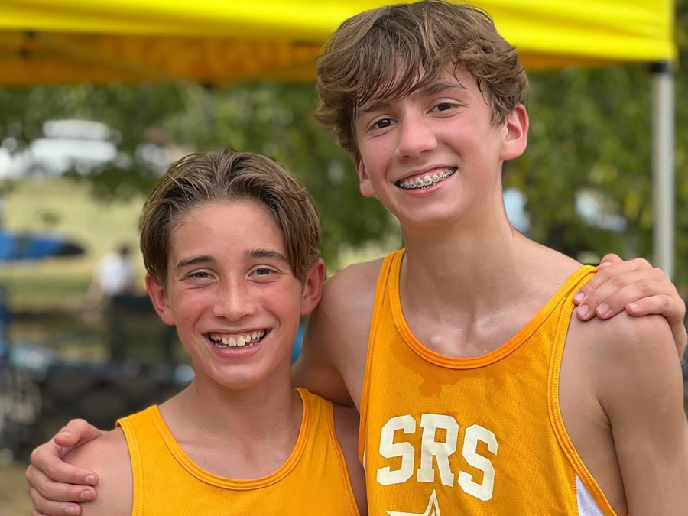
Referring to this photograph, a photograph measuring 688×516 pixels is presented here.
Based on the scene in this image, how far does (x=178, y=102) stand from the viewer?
6848mm

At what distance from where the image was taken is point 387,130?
1879 mm

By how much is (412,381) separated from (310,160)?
16.7ft

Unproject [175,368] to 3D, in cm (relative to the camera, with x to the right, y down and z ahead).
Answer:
(-112, 74, 597)

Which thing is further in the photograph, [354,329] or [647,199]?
[647,199]

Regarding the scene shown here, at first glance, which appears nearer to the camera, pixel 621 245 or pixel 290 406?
pixel 290 406

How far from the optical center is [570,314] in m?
1.74

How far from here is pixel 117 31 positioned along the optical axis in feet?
8.89

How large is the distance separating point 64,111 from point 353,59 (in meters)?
5.60

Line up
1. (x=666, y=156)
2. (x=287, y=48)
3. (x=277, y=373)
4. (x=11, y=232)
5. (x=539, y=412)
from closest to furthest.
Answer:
(x=539, y=412)
(x=277, y=373)
(x=666, y=156)
(x=287, y=48)
(x=11, y=232)

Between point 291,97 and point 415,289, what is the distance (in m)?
5.05

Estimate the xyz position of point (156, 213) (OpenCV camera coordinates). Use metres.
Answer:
(-0.43, -0.10, 2.04)

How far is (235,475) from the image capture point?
1939 millimetres

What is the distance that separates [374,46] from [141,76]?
11.5ft

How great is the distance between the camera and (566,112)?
6.26m

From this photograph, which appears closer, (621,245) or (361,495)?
(361,495)

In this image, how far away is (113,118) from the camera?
6.91 metres

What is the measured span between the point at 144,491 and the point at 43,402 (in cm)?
426

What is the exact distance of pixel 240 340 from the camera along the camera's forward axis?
1914mm

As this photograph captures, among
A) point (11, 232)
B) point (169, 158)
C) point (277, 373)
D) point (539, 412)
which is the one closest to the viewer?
point (539, 412)

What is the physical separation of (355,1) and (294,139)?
3897mm

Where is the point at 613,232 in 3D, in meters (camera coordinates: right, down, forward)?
(1.97, -0.18, 6.59)

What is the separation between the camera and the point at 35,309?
15.3m
